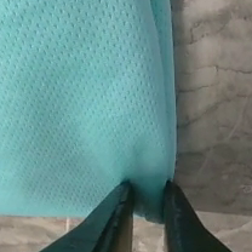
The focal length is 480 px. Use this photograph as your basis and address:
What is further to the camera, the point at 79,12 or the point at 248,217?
the point at 248,217

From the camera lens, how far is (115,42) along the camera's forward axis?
0.113m

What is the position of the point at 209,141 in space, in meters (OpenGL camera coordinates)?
(0.023, -0.004, -0.131)

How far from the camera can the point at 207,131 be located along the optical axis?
0.129m

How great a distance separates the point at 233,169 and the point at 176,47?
0.040 metres

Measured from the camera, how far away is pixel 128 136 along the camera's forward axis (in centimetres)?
12.9

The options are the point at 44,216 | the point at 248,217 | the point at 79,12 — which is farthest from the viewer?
the point at 44,216

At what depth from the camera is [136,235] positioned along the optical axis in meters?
0.167

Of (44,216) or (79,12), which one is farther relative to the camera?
(44,216)

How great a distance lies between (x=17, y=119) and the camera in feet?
0.448

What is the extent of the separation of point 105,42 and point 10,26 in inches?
0.94

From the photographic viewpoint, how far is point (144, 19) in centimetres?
10.9

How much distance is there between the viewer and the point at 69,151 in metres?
0.140

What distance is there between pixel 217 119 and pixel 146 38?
31mm

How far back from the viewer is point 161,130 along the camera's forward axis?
0.414 ft

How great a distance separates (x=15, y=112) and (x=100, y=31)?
3.8 centimetres

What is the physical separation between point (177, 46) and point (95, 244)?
52mm

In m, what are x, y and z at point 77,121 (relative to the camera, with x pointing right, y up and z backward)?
(-0.013, 0.001, -0.132)

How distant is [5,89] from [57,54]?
0.067 feet

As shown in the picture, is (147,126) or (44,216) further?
(44,216)

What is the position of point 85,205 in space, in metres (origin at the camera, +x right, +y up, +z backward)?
(-0.013, -0.026, -0.155)

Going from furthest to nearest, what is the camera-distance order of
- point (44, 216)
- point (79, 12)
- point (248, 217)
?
point (44, 216) > point (248, 217) > point (79, 12)

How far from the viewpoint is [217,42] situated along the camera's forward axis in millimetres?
113
